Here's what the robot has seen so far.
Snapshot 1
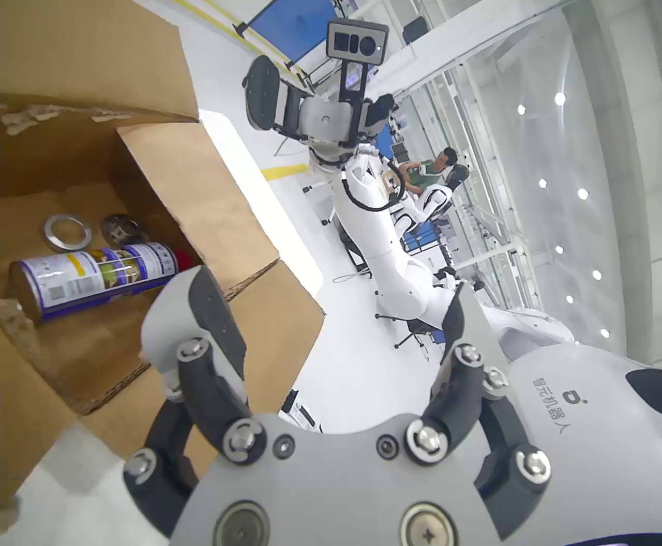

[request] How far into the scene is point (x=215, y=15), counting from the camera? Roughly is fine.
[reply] 2111 millimetres
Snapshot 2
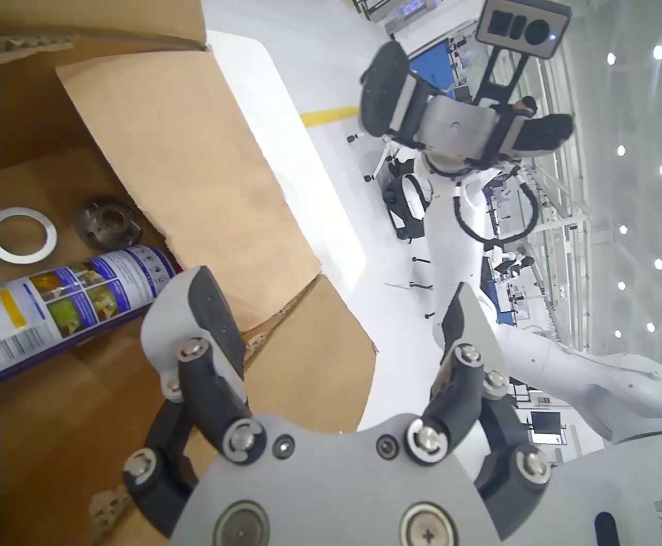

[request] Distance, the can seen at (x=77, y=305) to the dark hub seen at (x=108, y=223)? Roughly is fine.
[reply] 106 millimetres
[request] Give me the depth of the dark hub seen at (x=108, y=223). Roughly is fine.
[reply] 238 millimetres
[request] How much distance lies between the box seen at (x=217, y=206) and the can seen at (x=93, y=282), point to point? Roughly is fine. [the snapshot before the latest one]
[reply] 163 millimetres
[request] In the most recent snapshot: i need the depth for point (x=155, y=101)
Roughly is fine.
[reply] 172 millimetres
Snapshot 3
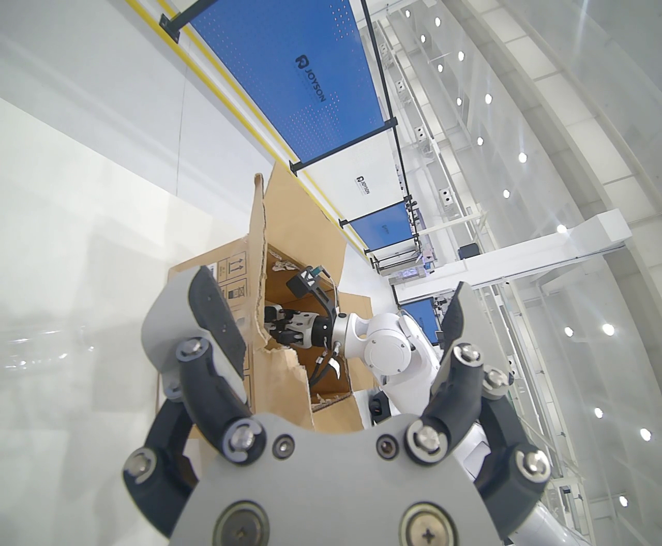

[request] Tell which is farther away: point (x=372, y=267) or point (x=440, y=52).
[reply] Point (x=440, y=52)
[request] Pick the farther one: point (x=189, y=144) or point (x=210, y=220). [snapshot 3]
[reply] Point (x=189, y=144)
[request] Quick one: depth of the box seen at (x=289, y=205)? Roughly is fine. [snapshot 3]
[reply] 394 millimetres
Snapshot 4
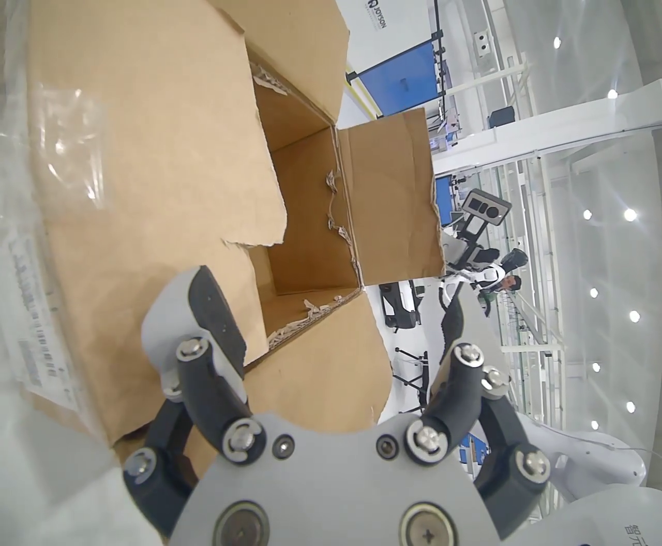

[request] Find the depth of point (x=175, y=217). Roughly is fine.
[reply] 122 millimetres
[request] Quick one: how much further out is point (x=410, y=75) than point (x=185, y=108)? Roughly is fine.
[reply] 2817 millimetres
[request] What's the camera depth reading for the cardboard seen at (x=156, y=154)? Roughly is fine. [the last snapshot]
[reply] 117 millimetres
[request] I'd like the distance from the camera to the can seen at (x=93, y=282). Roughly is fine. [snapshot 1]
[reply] 252 millimetres
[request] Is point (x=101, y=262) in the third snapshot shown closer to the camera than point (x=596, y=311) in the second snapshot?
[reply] Yes
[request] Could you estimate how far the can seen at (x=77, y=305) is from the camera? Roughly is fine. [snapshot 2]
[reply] 173 millimetres
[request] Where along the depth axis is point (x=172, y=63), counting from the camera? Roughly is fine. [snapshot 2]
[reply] 181 millimetres
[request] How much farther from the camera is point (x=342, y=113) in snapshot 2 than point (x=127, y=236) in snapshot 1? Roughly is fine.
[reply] 1922 millimetres
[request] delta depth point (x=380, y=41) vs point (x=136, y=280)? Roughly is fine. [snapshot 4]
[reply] 2239 millimetres
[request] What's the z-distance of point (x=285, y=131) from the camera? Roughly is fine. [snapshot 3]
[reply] 2180 millimetres
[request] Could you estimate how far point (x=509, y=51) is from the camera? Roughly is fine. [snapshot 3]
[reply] 6077 millimetres
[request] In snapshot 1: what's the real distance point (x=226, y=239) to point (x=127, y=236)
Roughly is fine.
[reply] 153 millimetres
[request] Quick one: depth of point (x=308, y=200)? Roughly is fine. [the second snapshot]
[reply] 561 millimetres
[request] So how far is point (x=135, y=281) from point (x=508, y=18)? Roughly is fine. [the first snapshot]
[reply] 7484 millimetres
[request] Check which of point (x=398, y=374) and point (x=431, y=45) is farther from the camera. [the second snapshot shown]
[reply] Point (x=431, y=45)
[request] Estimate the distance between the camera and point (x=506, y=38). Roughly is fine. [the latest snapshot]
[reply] 5436 millimetres
